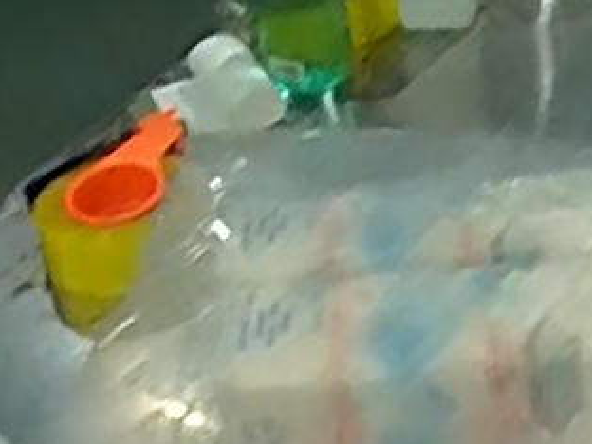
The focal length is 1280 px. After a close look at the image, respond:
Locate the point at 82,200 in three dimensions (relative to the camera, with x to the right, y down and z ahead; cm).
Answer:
(-16.5, -1.7, 99.7)

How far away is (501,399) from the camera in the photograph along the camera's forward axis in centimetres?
65.1

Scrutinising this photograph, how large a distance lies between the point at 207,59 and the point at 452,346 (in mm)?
581

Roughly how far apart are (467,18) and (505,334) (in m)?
0.676

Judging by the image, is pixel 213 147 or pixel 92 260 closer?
pixel 213 147

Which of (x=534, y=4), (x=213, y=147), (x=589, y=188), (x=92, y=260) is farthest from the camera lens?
(x=534, y=4)

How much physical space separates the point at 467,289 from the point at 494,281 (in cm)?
1.6

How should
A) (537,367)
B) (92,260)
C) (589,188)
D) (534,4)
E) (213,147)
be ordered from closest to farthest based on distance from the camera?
(537,367) < (589,188) < (213,147) < (92,260) < (534,4)

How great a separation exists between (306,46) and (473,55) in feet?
0.636

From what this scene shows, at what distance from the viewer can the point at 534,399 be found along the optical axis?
65.4 centimetres

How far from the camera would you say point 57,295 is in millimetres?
944

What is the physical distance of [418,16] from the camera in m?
1.256

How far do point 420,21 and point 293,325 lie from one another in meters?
0.632

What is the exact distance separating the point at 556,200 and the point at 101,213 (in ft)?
1.327

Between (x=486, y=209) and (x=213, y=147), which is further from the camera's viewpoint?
(x=213, y=147)

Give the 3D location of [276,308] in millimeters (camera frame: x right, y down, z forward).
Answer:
(-11, 48, 722)

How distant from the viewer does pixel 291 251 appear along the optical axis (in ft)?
2.516

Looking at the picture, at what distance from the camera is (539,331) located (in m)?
0.666

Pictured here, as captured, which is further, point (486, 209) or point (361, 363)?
point (486, 209)

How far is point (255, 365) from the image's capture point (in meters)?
0.680

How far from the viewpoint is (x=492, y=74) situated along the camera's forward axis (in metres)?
1.326

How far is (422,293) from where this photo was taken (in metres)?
0.707

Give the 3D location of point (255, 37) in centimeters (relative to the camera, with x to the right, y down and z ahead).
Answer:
(-3.9, -17.7, 121.7)
